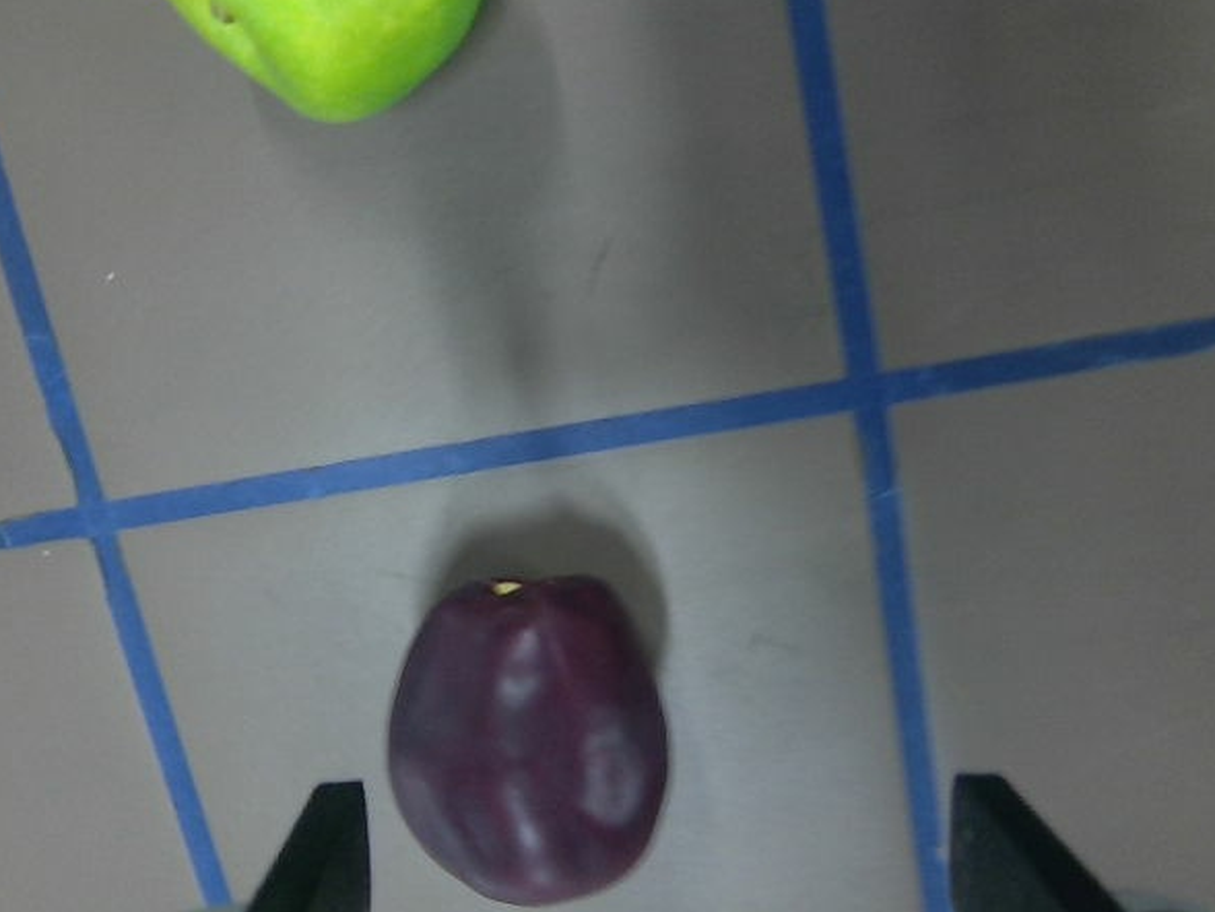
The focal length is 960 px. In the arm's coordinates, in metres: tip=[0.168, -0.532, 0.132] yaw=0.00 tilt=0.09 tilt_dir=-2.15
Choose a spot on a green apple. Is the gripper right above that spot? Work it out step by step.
Green apple: pixel (337, 34)
Spot straight below the gripper: (644, 560)
Offset right in the image ≈ -0.068 m
Offset up in the image ≈ 0.140 m
Image right, in the arm's axes = (cos(yaw), sin(yaw)) = (cos(0.00), sin(0.00)) = (1.000, 0.000)
Image up, in the arm's axes = (-sin(yaw), cos(yaw)) = (0.000, 1.000)
Move = offset right × image right + offset up × image up = -0.068 × (1.000, 0.000) + 0.140 × (0.000, 1.000) = (-0.068, 0.140) m
New position = tip + move = (0.168, -0.532) + (-0.068, 0.140) = (0.100, -0.392) m
Distance to move = √((-0.068)² + 0.140²) = 0.156 m
Lined up (within 0.02 m)? 0.156 ≥ 0.02, so no
